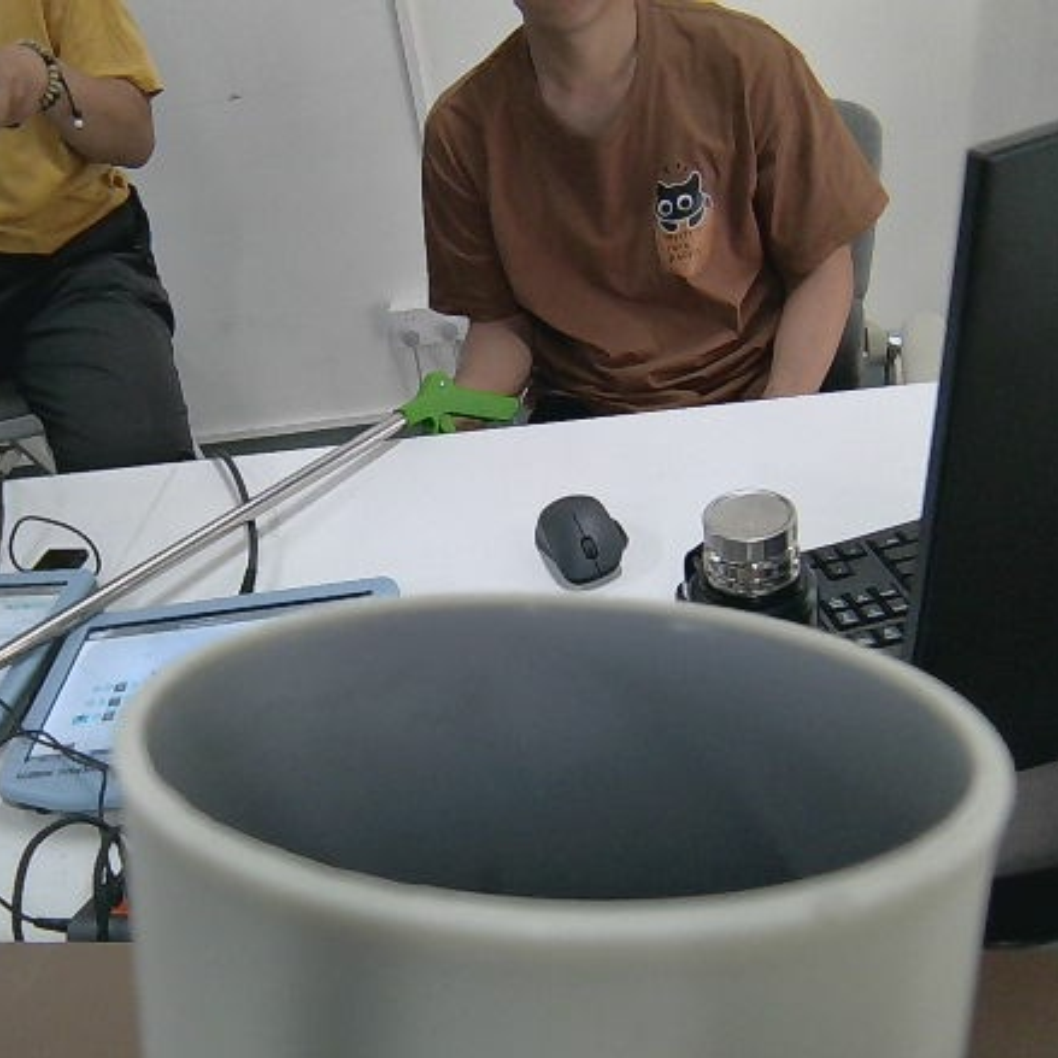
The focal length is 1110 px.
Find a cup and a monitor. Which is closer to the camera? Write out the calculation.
Cup: at (504, 878), depth: about 14.3 cm
Monitor: at (1051, 601), depth: about 47.0 cm
Depths: 14.3 < 47.0
Closer: cup
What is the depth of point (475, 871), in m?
0.143
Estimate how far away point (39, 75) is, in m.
1.336
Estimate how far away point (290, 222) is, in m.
2.371
